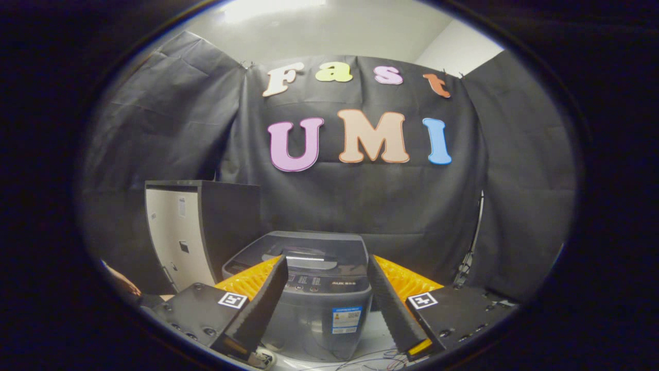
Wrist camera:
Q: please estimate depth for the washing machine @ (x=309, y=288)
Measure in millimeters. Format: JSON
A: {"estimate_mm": 295}
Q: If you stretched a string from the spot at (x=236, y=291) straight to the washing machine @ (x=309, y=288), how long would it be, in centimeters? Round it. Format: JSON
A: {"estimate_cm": 27}
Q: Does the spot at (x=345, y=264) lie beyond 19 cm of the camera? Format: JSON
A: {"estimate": true}
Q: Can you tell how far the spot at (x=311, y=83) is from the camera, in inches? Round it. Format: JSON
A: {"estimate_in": 30}
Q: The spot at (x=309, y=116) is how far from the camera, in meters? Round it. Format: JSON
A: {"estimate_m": 0.75}
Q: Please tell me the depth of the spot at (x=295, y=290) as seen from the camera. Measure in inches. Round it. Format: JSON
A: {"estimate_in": 11}
